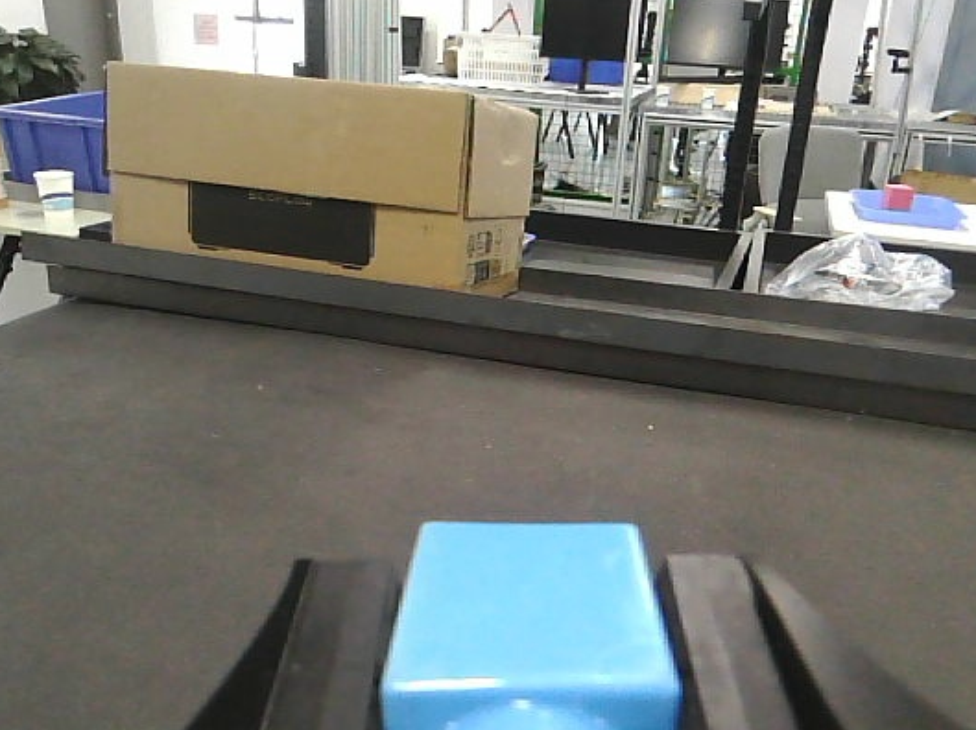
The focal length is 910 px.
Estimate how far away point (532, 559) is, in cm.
10.5
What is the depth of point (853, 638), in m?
0.591
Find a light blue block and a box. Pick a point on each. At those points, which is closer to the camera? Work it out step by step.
Light blue block: pixel (530, 688), depth ≈ 8.6 cm
Box: pixel (366, 181), depth ≈ 101.3 cm
Depths: 8.6 < 101.3
Closer to the camera: light blue block
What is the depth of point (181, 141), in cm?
105.7
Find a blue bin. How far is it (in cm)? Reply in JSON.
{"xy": [54, 131], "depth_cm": 165.5}
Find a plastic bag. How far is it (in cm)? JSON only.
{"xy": [849, 268], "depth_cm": 152.7}
